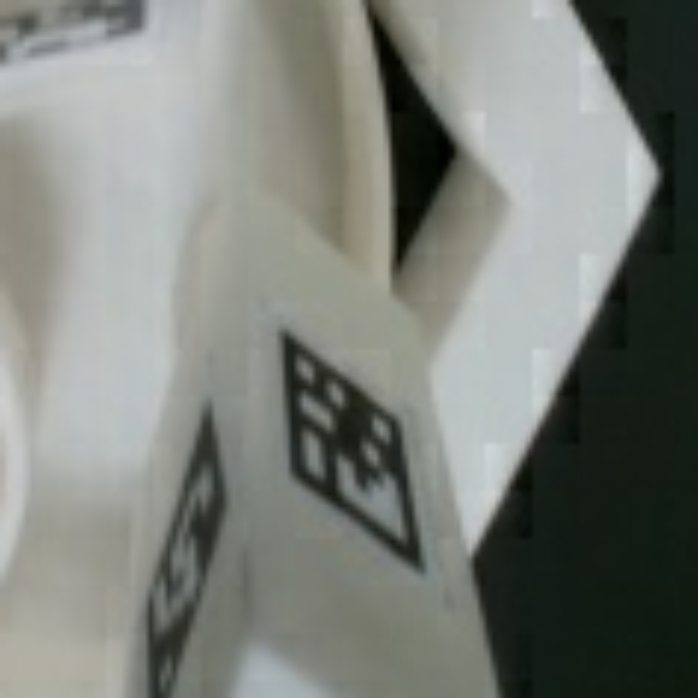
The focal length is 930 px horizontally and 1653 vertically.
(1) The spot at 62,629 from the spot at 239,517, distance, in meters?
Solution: 0.081 m
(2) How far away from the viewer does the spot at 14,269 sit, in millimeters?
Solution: 166 mm
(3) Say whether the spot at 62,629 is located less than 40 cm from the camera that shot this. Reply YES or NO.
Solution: YES
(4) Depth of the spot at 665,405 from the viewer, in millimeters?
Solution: 211 mm
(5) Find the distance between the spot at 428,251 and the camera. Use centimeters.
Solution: 18.4 cm
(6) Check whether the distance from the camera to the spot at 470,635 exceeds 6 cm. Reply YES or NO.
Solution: YES
